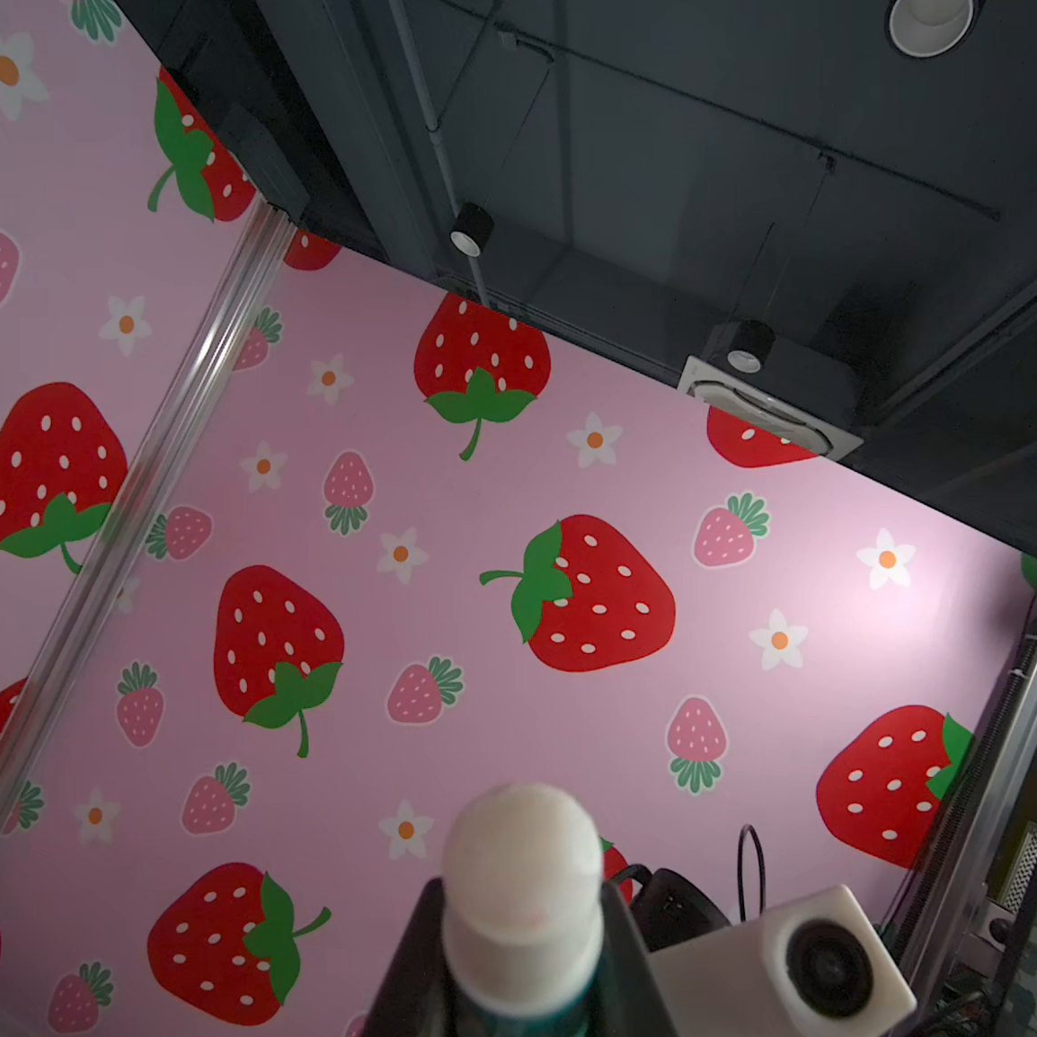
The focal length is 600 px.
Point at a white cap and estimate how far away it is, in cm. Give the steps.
Location: (525, 863)
Endpoints: (446, 899), (598, 899)
Apparent size = 598 - 446 = 152 px
Real size ≈ 1.7 cm
Depth = focal length · real size / apparent size = 600 · 1.7 / 152 = 6.7 cm
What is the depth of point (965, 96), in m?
1.93
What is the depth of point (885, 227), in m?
2.48
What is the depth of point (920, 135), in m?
2.11
